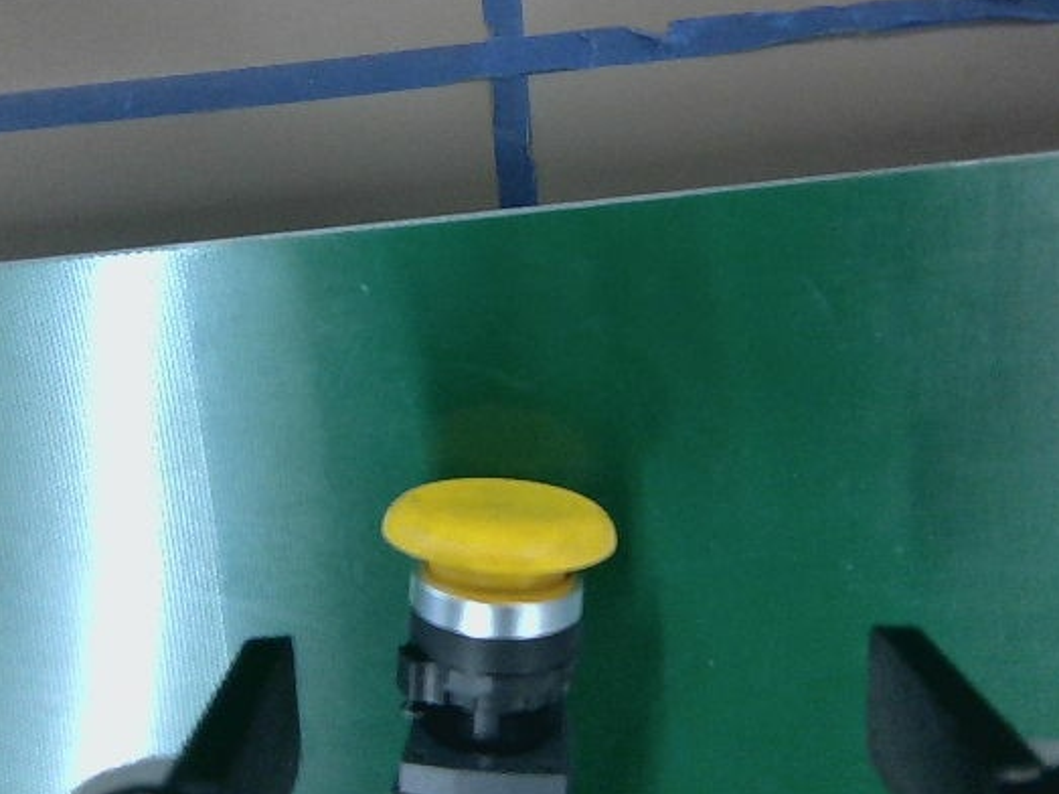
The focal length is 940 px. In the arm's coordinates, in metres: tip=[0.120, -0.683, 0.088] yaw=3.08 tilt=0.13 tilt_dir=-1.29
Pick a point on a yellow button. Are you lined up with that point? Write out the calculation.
Yellow button: pixel (497, 566)
Going straight down, the gripper lands at: (575, 650)
Offset right in the image: about -0.013 m
Offset up in the image: about 0.015 m
Image right, in the arm's axes = (cos(yaw), sin(yaw)) = (cos(3.08), sin(3.08)) = (-0.998, 0.062)
Image up, in the arm's axes = (-sin(yaw), cos(yaw)) = (-0.062, -0.998)
Move = offset right * image right + offset up * image up = -0.013 * (-0.998, 0.062) + 0.015 * (-0.062, -0.998) = (0.012, -0.016) m
Goal = tip + move = (0.120, -0.683) + (0.012, -0.016) = (0.132, -0.699) m
Length of the move = sqrt(0.012^2 + (-0.016)^2) = 0.02000 m
Lined up (within 0.02 m)? 0.02000 >= 0.02, so no
